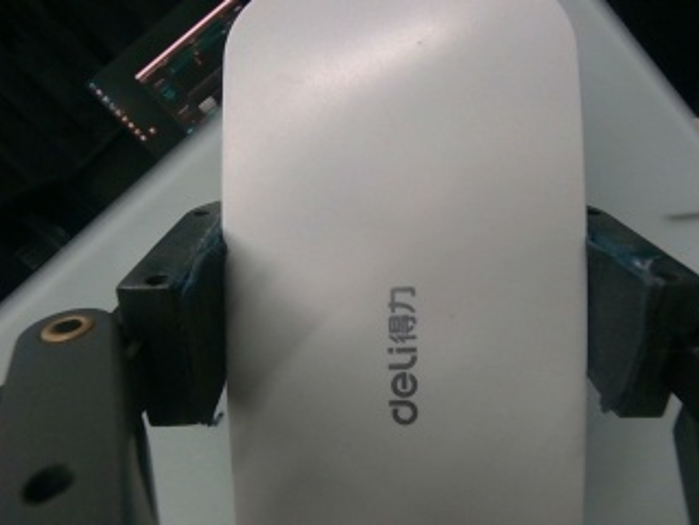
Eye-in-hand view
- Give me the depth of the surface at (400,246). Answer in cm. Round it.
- 9 centimetres
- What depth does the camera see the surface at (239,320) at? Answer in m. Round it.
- 0.10 metres
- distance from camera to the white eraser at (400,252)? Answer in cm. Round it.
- 9 centimetres
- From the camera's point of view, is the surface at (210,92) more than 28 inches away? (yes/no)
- Yes
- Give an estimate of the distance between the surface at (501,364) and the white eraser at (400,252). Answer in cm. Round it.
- 3 centimetres
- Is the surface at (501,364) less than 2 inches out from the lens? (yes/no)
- No
